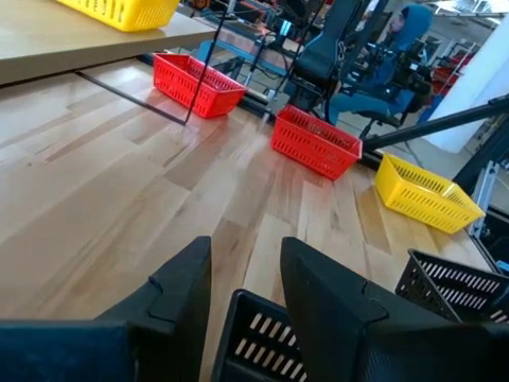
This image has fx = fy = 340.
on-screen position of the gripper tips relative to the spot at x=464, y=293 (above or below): above
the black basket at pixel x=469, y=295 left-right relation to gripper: right
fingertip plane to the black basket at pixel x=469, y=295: 0.232 metres
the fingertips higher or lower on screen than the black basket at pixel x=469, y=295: higher
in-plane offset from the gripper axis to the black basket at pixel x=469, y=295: right 0.274 metres, then down 0.187 metres
